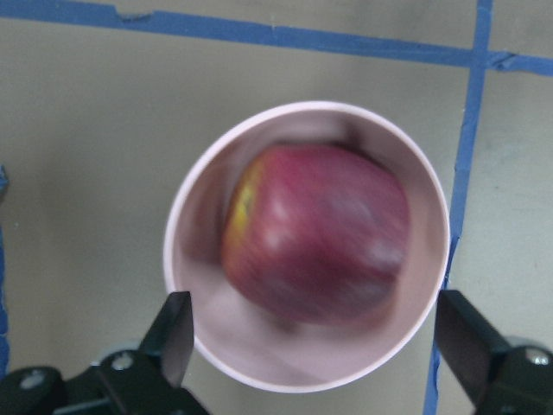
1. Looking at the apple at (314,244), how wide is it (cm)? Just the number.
7.3
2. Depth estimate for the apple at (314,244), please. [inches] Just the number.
5.8
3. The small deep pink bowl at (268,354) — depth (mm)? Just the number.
180
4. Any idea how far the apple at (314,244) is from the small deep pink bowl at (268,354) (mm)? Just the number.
64
